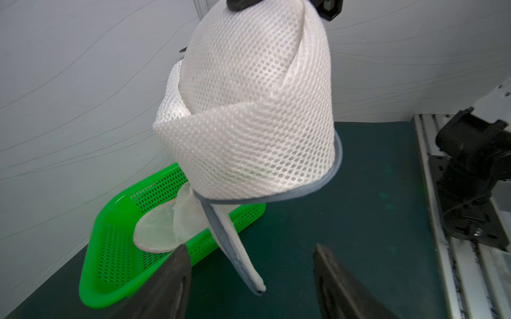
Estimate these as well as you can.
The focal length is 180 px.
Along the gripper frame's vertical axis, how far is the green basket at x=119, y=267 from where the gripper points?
Down: 25.6cm.
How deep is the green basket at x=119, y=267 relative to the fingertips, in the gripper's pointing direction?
Around 15.6cm.
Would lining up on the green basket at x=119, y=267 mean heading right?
No.
